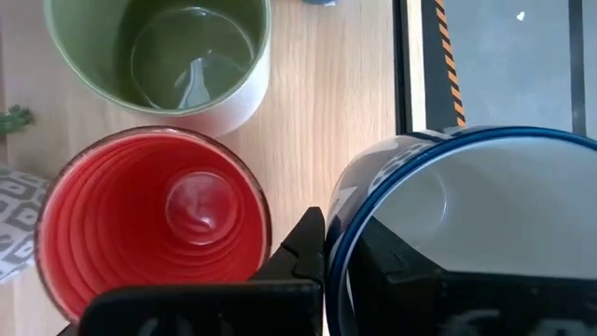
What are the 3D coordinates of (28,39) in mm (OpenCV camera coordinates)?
(-222, -104, 242)

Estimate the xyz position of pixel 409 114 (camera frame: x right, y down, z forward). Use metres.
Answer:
(0.096, -0.049, 0.274)

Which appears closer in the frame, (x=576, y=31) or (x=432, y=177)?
(x=432, y=177)

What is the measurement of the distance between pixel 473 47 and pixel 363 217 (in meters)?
1.495

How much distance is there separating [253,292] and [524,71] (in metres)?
1.671

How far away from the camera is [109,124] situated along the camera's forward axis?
25.2 cm

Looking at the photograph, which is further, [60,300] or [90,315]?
[60,300]

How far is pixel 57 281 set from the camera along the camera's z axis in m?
0.121

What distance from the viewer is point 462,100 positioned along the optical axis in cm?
126.0

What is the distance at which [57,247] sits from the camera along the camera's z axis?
0.407 ft

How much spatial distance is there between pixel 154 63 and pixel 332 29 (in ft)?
0.484

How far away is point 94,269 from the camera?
0.453 ft

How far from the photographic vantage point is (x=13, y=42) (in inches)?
9.45

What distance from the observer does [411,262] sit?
6.6cm

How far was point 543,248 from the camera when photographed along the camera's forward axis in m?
0.114

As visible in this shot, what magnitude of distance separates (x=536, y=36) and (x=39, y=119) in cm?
174.8

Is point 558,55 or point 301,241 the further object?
point 558,55

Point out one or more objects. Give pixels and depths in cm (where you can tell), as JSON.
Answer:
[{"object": "red mug", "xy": [153, 219]}, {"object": "blue-rimmed white mug", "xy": [485, 195], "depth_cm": 12.1}]
